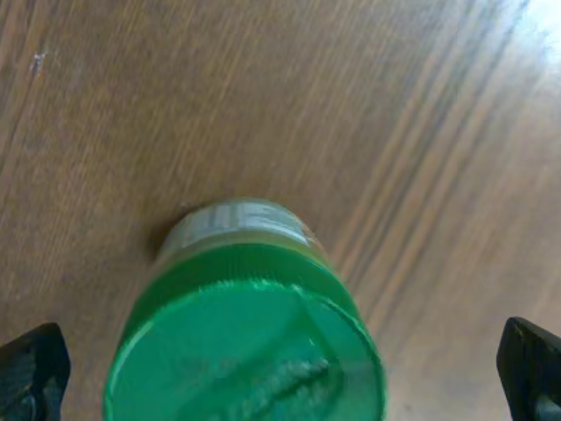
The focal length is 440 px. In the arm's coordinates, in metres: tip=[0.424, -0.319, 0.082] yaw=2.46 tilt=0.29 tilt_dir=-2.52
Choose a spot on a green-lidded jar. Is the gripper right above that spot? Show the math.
Green-lidded jar: at (248, 355)
Going straight down, the gripper lands at: (281, 339)
Gap right in the picture ≈ -0.007 m
Gap up in the picture ≈ -0.003 m
Picture right, in the arm's axes = (cos(yaw), sin(yaw)) = (cos(2.46), sin(2.46)) = (-0.777, 0.630)
Picture up, in the arm's axes = (-sin(yaw), cos(yaw)) = (-0.630, -0.777)
Move = gap right · picture right + gap up · picture up = -0.007 · (-0.777, 0.630) + (-0.003) · (-0.630, -0.777) = (0.007, -0.002) m
Goal = tip + move = (0.424, -0.319) + (0.007, -0.002) = (0.431, -0.321) m
Distance to move = √(0.007² + (-0.002)²) = 0.007 m
Lined up (within 0.02 m)? 0.007 < 0.02, so yes
